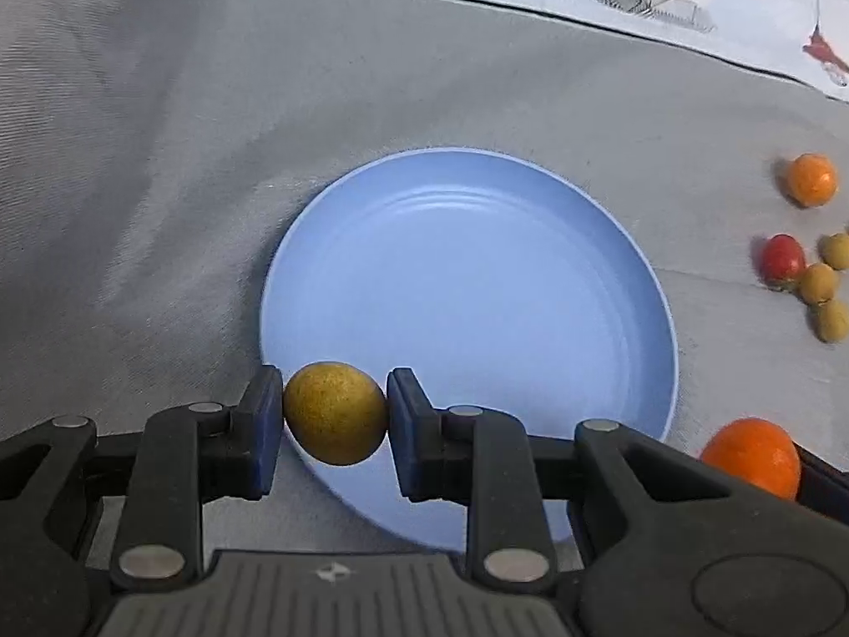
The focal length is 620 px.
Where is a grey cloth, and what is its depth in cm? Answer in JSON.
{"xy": [112, 112], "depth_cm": 25.5}
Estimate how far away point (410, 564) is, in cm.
6.0
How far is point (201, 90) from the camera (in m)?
0.339
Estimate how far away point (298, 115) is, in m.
0.345
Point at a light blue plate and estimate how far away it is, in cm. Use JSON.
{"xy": [473, 270], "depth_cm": 29.6}
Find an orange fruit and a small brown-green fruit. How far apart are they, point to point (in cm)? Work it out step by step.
Orange fruit: pixel (756, 452), depth ≈ 14.9 cm
Small brown-green fruit: pixel (335, 406), depth ≈ 13.2 cm
Offset in the image plane ≈ 13.1 cm
Depth offset = 14.9 - 13.2 = 1.7 cm
Total distance = √(offset in the image plane² + depth offset²) = √(13.1² + 1.7²) = 13.2 cm
